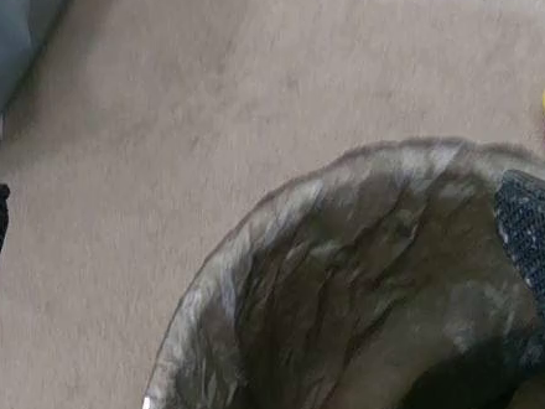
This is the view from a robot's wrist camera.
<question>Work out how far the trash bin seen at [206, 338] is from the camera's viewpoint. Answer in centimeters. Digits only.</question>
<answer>26.8</answer>
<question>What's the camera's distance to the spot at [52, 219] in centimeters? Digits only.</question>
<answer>64.8</answer>
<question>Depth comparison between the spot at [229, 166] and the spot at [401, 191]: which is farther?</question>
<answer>spot at [229, 166]</answer>
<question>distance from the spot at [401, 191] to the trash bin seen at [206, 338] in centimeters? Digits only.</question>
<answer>10.9</answer>
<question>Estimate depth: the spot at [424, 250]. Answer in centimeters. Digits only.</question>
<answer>32.7</answer>
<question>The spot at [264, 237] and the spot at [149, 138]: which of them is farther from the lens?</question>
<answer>spot at [149, 138]</answer>
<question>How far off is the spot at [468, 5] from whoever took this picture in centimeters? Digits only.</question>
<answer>76.8</answer>
